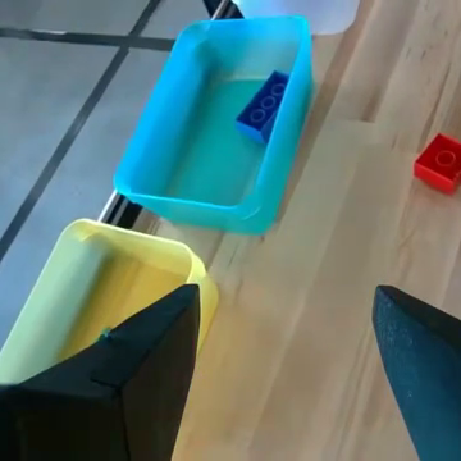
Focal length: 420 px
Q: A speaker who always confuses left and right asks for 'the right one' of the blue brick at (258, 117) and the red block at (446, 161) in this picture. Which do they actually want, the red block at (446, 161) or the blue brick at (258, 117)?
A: The blue brick.
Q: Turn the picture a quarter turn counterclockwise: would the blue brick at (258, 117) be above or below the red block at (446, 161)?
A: Below.
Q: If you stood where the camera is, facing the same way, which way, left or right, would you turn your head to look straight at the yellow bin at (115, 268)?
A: Left.
